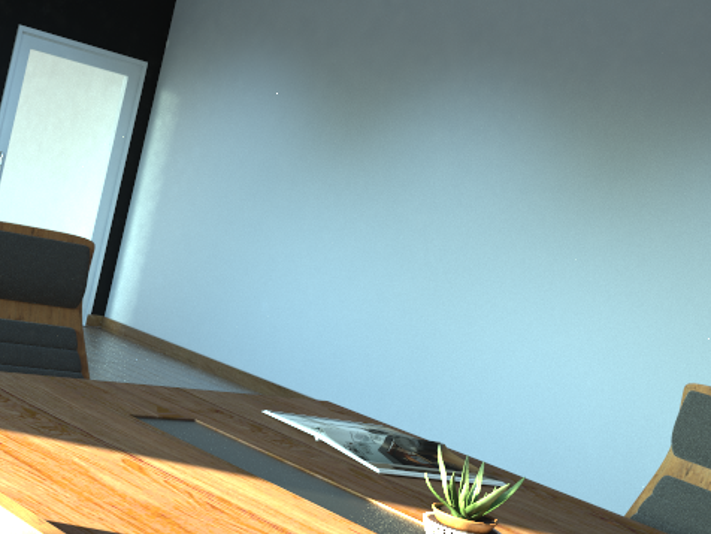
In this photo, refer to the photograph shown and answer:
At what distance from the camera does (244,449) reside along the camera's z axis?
2.95 meters

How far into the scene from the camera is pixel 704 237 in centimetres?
705

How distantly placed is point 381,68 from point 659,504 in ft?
18.4

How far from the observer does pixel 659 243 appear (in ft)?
23.7

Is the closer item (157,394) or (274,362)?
(157,394)

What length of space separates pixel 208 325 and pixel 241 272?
0.49 metres

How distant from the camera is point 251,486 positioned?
8.49 feet

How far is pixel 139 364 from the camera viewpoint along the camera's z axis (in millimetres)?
9189

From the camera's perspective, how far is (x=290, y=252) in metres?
9.21

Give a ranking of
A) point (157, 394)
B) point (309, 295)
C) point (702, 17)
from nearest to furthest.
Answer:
1. point (157, 394)
2. point (702, 17)
3. point (309, 295)

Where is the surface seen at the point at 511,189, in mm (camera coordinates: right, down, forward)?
(926, -465, 7956)

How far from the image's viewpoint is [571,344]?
7.53 meters

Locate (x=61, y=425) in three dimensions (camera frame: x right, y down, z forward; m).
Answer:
(-0.61, 0.33, 2.72)

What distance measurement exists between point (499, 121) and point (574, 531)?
5382 millimetres

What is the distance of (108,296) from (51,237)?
277 inches

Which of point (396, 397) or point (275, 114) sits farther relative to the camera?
point (275, 114)

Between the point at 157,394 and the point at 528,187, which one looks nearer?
the point at 157,394

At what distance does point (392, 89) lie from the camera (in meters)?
8.74

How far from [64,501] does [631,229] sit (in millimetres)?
5609

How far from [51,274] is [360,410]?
16.6ft

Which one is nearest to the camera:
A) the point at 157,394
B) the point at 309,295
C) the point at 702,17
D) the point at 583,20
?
the point at 157,394

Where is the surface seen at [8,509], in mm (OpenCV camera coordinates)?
(-225, 157, 853)

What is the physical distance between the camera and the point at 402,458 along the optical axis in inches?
126
